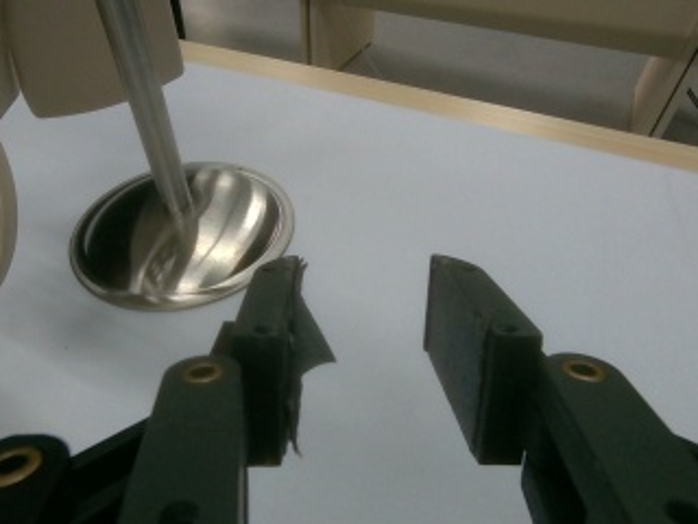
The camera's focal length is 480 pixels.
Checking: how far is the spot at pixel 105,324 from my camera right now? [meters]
Close to 0.263 m.
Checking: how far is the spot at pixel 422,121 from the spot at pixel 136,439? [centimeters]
It's about 40.5 cm.
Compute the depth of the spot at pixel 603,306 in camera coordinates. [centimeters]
Looks like 27.7 cm.
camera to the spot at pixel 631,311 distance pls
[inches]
Depth: 10.8 in.
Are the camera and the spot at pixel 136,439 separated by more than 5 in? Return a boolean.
False
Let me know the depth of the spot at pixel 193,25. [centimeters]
Roughly 227.3 cm.
